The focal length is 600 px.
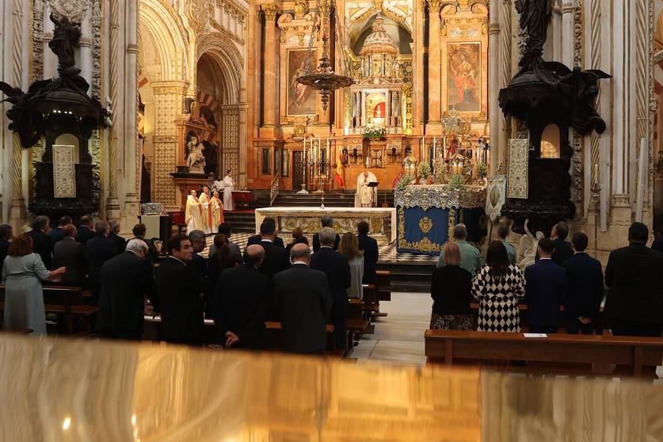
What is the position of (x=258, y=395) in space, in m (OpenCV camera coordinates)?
(-0.20, 0.49, 1.72)

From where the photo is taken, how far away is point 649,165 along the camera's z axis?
9326 mm

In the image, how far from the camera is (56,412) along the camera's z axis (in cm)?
164

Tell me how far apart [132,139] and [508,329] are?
34.9 ft

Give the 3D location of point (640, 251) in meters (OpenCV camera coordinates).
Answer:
(2.35, 0.23, 4.32)

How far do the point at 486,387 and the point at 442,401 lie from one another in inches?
6.5

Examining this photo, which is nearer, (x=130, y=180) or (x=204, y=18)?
(x=130, y=180)

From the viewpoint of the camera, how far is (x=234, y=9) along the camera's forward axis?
21.5 meters

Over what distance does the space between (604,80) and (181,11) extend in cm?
1285

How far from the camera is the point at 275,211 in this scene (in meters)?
13.3

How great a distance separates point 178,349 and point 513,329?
9.98 ft

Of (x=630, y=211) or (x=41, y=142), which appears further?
(x=41, y=142)

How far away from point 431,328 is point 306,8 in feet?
66.0

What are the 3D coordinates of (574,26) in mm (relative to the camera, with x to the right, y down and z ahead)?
(4072, -3260, 9539)

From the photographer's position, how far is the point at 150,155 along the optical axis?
19050mm

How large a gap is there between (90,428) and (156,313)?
12.3ft

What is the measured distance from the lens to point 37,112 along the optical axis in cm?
1159

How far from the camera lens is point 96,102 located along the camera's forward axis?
11953mm

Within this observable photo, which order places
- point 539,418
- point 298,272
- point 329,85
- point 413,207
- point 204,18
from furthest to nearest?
point 204,18
point 329,85
point 413,207
point 298,272
point 539,418

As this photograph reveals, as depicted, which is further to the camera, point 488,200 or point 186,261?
point 488,200

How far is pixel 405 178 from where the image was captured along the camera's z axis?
1254 cm

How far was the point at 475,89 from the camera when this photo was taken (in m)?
21.0

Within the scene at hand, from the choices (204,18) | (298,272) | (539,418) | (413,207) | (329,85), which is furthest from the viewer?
(204,18)
